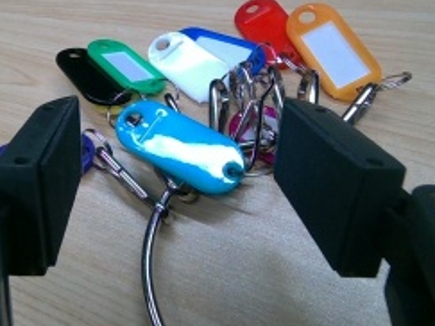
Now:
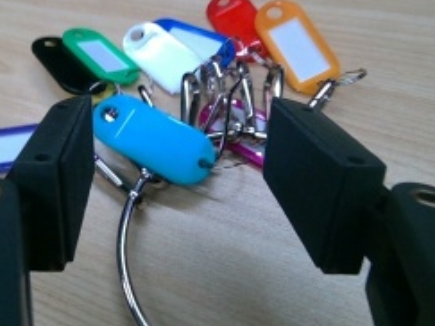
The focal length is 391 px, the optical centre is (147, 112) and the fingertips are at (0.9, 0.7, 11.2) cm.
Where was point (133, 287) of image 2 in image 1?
[159, 308]
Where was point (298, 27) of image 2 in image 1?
[333, 31]
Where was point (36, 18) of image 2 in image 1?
[63, 32]
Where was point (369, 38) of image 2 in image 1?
[413, 41]
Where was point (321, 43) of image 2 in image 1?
[359, 47]
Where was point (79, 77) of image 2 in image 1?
[104, 88]
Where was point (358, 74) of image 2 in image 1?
[402, 77]
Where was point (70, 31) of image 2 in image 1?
[95, 42]
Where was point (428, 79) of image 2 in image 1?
out of view
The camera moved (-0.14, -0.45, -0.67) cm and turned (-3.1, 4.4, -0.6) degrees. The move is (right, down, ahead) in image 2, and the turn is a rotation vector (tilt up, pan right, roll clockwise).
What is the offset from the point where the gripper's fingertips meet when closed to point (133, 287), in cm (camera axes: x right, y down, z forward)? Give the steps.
Same point in image 1: (159, 308)
Lens distortion: small
Without the rotation = (159, 308) rotated by (3.1, -4.4, 0.6) degrees = (127, 282)
Shift in x = 127 - 133 = -6 px, too small to triangulate
Estimated depth ~ 12.7 cm
Right of the camera = (x - centre x) * depth / focal length = (133 - 147) * 12.7 / 391 = -0.5 cm
Down from the camera = (y - centre y) * depth / focal length = (287 - 112) * 12.7 / 391 = 5.7 cm
From the fingertips = (right, down, depth) - fingertips = (-0.5, 5.7, 12.7) - (0.9, 0.7, 11.2) = (-1.4, 5.0, 1.5) cm
Is that point where the fingertips would close? no
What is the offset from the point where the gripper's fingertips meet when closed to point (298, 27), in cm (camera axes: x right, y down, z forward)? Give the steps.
Same point in image 1: (333, 31)
Lens distortion: small
Without the rotation = (333, 31) rotated by (3.1, -4.4, 0.6) degrees = (300, 13)
Shift in y = 13 - 27 = -14 px
Pixels from centre = 13 - 112 = -99 px
Depth = (focal length * move down - pixels from centre * move ahead) / shift = (391 * (-0.45) - (-99) * (-0.67)) / (-14) = (-175.95 - 66.33) / (-14) = -242.28 / (-14) = 17.3 cm
Right of the camera = (x - centre x) * depth / focal length = (298 - 147) * 17.3 / 391 = 6.7 cm
Down from the camera = (y - centre y) * depth / focal length = (27 - 112) * 17.3 / 391 = -3.8 cm
From the fingertips = (right, down, depth) - fingertips = (6.7, -3.8, 17.3) - (0.9, 0.7, 11.2) = (5.8, -4.5, 6.1) cm
Is that point where the fingertips would close? no
